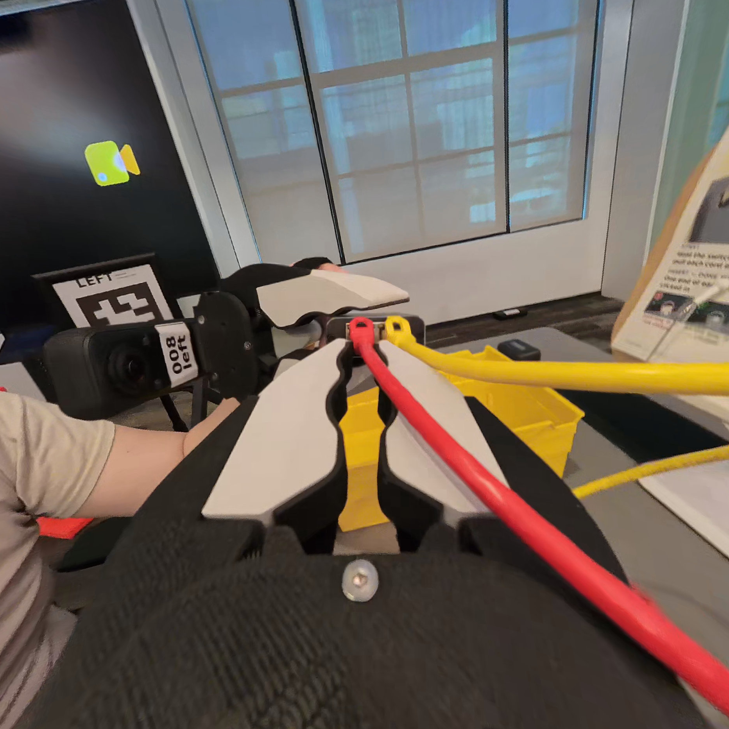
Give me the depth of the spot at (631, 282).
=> ~2.77 meters
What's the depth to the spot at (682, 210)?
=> ~0.30 meters
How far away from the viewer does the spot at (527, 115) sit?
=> ~2.60 meters
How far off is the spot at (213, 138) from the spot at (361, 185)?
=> ~1.18 meters
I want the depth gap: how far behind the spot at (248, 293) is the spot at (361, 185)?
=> ~2.47 meters
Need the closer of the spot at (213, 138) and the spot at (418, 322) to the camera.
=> the spot at (418, 322)
